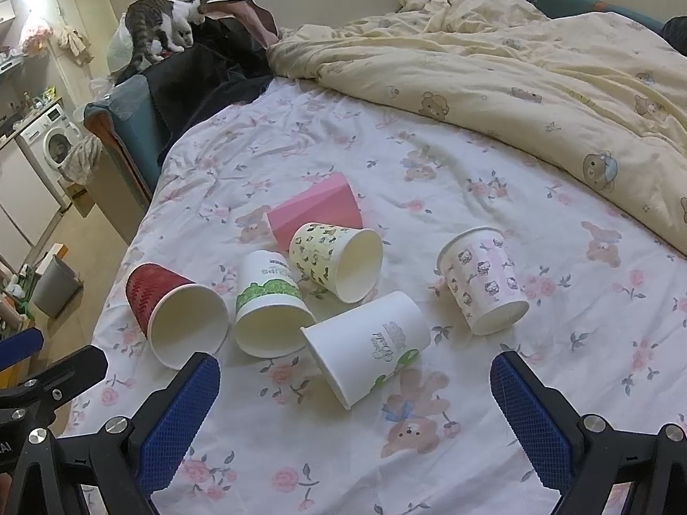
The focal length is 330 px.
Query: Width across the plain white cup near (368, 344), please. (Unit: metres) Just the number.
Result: 0.055
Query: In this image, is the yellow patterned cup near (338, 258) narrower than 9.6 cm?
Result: yes
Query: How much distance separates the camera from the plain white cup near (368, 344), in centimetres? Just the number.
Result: 22.0
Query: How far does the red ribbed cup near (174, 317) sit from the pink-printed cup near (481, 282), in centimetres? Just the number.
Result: 28.1
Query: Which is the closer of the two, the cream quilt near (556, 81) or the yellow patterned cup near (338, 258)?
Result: yellow patterned cup
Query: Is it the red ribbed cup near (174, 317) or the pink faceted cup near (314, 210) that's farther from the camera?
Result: pink faceted cup
